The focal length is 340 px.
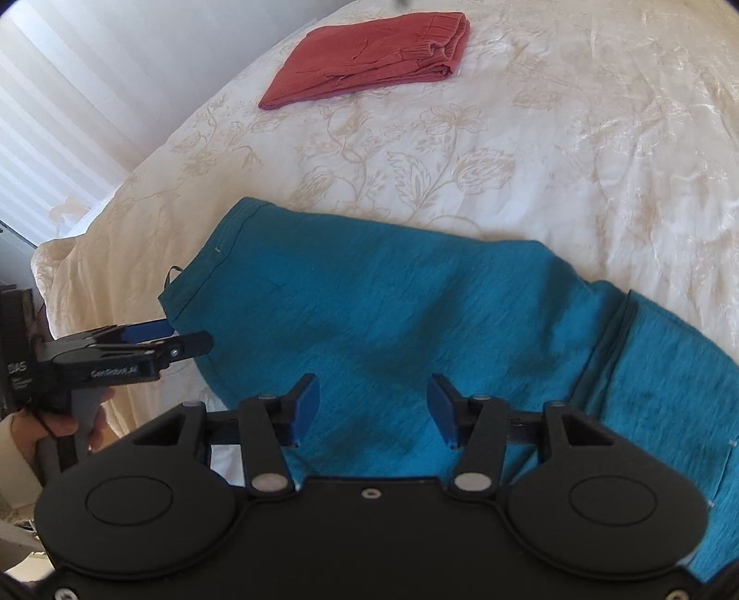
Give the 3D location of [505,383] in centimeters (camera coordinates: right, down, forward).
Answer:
(8.2, 4.9, 20.1)

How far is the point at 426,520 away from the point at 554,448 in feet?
0.121

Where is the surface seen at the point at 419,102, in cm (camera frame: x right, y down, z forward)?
(5.3, -24.3, 35.6)

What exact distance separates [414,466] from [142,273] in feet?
1.324

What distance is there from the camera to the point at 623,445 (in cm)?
5.9

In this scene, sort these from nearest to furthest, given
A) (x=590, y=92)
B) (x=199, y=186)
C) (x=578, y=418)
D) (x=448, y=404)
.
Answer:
(x=578, y=418) < (x=448, y=404) < (x=590, y=92) < (x=199, y=186)

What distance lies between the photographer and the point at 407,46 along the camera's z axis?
14.82 inches

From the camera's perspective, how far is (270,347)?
264 millimetres

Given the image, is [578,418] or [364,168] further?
[364,168]

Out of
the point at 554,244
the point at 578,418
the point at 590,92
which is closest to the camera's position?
the point at 578,418

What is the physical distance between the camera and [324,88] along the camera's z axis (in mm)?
419

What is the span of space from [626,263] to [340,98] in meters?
0.412

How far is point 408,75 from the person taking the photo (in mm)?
383

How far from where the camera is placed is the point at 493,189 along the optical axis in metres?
0.272

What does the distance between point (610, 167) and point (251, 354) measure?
14.05 inches

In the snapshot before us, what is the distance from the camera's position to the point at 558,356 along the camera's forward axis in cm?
19.4

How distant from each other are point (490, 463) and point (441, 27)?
0.553m

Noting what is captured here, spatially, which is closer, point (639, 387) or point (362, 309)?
point (639, 387)

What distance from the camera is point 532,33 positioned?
0.353m

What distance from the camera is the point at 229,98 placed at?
50.5 cm

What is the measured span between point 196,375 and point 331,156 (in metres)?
0.278

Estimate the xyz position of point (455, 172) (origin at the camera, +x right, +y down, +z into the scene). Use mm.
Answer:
(74, -123, 292)

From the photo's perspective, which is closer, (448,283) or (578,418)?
(578,418)
